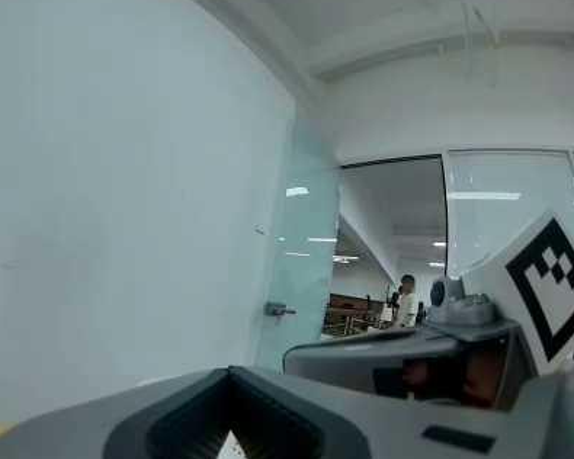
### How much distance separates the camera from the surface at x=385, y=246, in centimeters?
450.1 centimeters.

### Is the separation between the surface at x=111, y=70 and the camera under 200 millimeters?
No.

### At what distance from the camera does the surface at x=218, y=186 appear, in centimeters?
97.6 centimeters.

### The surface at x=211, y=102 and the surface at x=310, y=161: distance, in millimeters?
823 millimeters.

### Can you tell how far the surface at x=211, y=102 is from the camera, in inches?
37.3 inches.

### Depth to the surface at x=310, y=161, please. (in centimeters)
158.9 centimeters.

